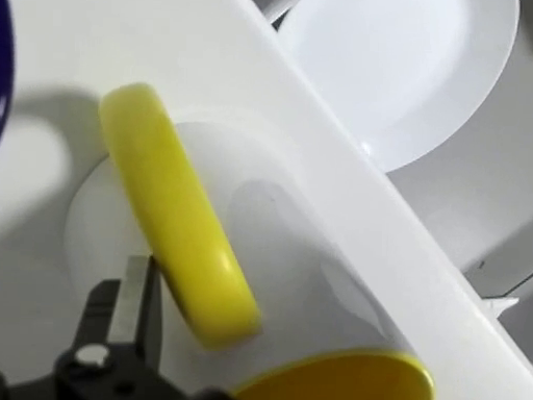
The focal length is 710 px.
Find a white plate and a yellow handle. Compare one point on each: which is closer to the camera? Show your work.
White plate: at (398, 34), depth ≈ 47.9 cm
Yellow handle: at (161, 185), depth ≈ 16.1 cm
Comparison: 16.1 < 47.9
Answer: yellow handle
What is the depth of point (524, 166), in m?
0.62
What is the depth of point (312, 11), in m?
0.44
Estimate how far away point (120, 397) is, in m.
0.10
